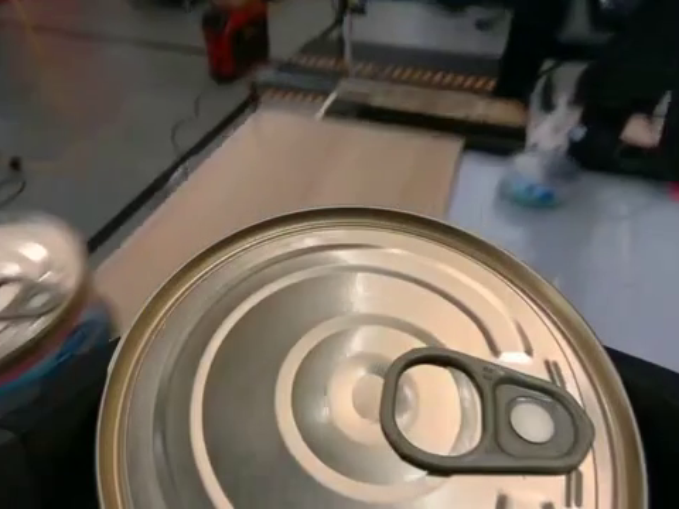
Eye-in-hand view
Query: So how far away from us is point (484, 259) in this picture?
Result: About 9.7 cm
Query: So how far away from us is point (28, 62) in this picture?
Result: About 310.1 cm
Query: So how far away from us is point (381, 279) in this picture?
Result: About 9.3 cm
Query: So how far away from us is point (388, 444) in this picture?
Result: About 7.4 cm
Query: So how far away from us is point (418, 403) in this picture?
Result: About 7.8 cm
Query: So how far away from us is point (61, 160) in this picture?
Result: About 221.3 cm
